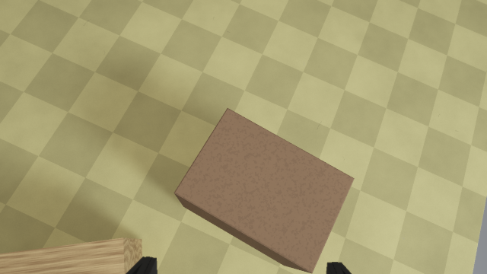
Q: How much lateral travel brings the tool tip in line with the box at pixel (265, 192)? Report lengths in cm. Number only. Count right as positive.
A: 1.4
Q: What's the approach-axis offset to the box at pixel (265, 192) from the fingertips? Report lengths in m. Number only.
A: 0.110
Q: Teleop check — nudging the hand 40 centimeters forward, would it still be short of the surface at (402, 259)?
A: nope
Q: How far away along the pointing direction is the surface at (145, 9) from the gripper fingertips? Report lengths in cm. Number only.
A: 27.9
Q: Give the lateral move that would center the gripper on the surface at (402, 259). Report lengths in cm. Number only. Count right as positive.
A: 14.1
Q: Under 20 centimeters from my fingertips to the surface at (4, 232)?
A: nope
